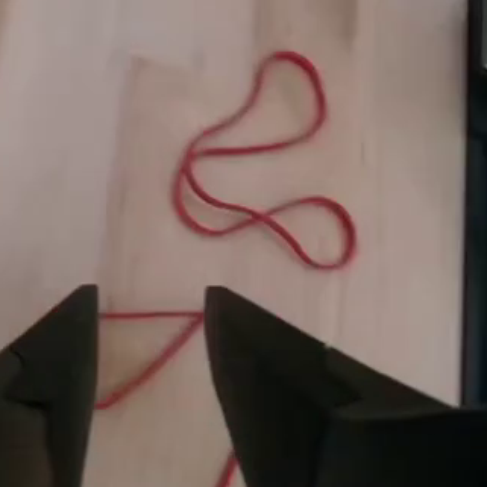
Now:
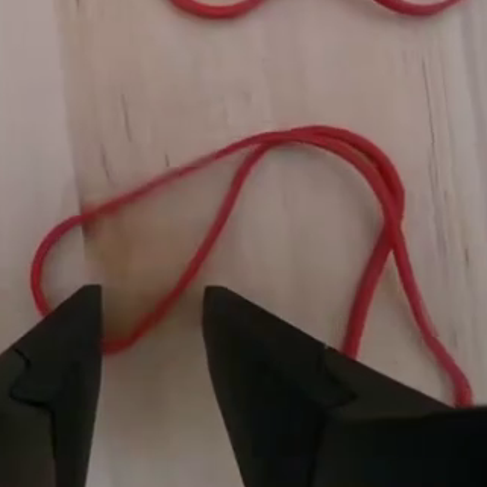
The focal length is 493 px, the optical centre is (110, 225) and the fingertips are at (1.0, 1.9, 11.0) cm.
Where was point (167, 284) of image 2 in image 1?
[141, 368]
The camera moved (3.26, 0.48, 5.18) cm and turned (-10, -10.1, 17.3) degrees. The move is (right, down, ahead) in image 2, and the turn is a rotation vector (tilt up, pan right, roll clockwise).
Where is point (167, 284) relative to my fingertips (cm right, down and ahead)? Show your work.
Same point in image 1: (141, 368)
Lens distortion: small
With the camera's turn undone = (141, 368) rotated by (10, 10.1, -17.3) degrees = (255, 254)
Disparity in x = 255 - 167 = 88 px
Pixels from centre = 255 - 110 = 145 px
Depth = (focal length * move right - pixels from centre * move ahead) / disparity = (493 * 3.26 - 145 * 5.18) / 88 = (1607.18 - 751.1) / 88 = 856.08 / 88 = 9.7 cm
Right of the camera = (x - centre x) * depth / focal length = (167 - 110) * 9.7 / 493 = 1.1 cm
Down from the camera = (y - centre y) * depth / focal length = (284 - 225) * 9.7 / 493 = 1.2 cm
From the fingertips = (right, down, depth) - fingertips = (1.1, 1.2, 9.7) - (1.0, 1.9, 11.0) = (0.1, -0.7, -1.3) cm
If I closed now, would that point be between the fingertips? maybe
